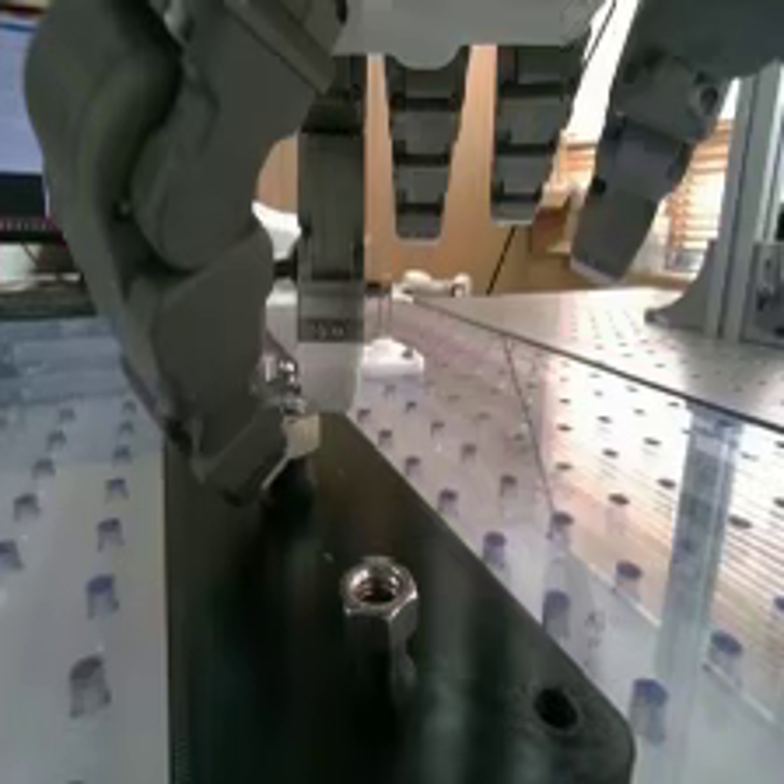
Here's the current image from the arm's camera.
Let me know the depth of the larger nut at pixel column 369, row 603.
a. 8 cm
b. 17 cm
c. 35 cm
d. 73 cm
=> a.
